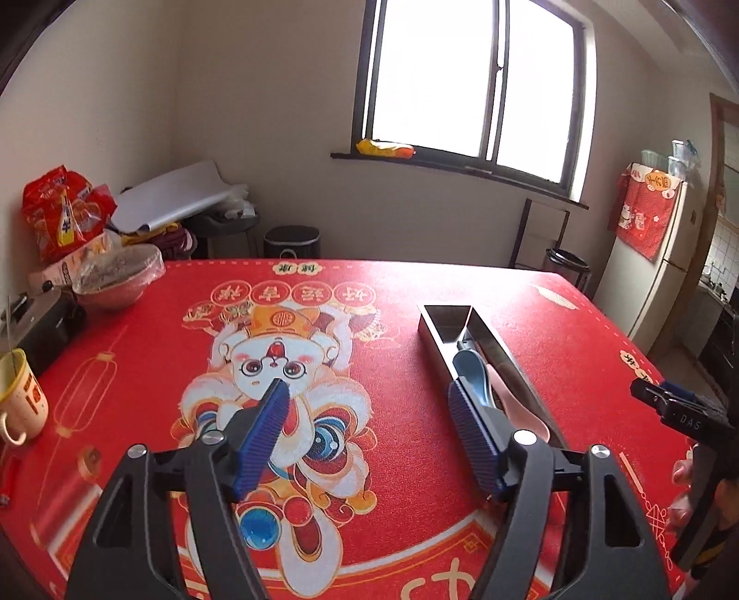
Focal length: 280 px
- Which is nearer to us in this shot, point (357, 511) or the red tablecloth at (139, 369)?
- Point (357, 511).
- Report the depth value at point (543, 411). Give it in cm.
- Approximately 24.6cm.
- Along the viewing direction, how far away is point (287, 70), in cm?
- Approximately 85.7cm.
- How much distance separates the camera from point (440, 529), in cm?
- Approximately 17.9cm.
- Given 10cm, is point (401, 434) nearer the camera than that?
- No.
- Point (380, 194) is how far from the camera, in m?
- Approximately 1.212m.
